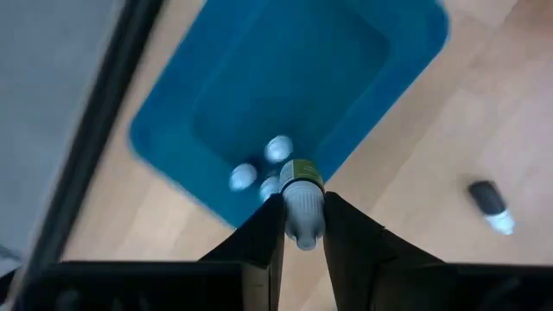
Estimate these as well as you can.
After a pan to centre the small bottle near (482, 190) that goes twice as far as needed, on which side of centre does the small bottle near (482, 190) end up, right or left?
left
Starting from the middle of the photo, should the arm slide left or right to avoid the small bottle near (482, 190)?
left
